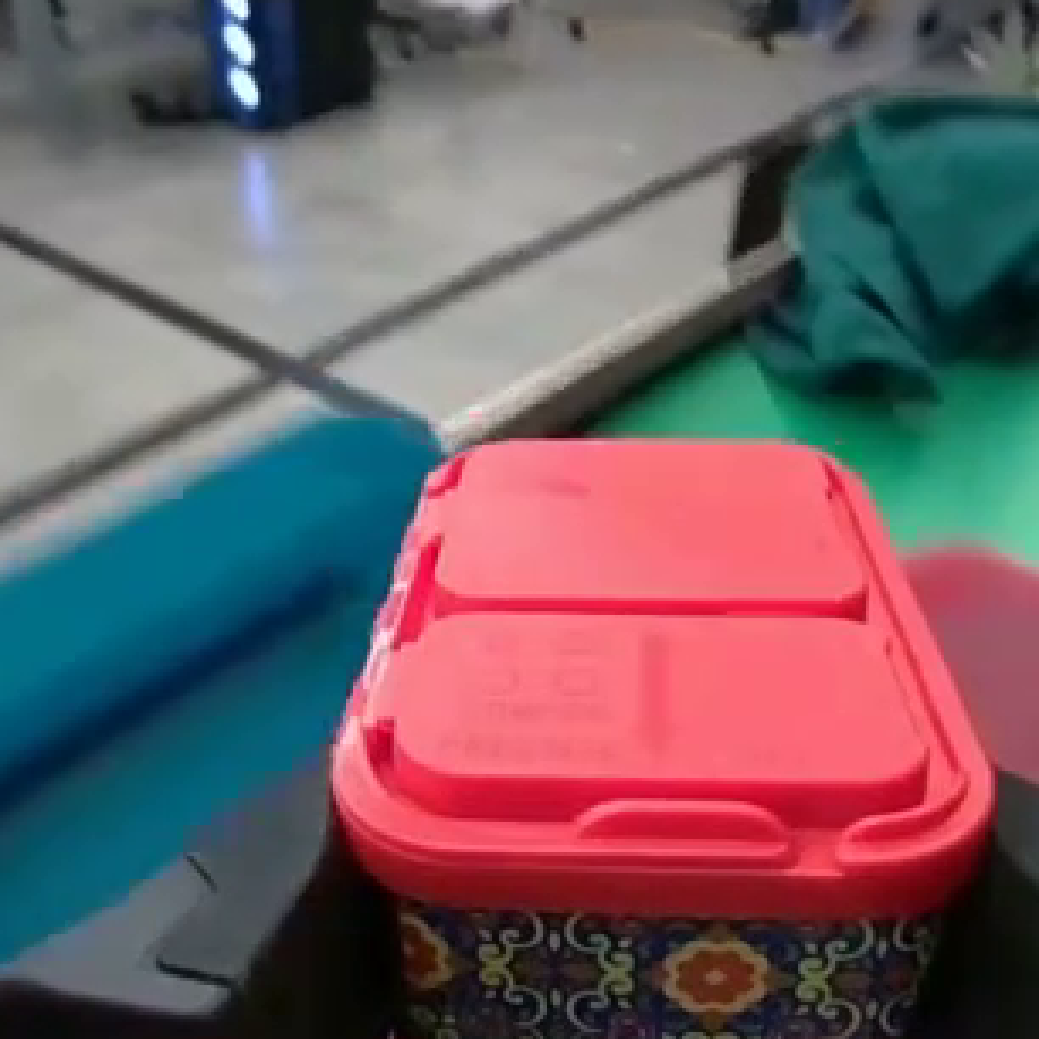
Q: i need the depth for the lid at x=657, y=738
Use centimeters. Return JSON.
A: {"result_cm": 7.9}
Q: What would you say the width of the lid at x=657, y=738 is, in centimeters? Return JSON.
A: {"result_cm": 4.6}
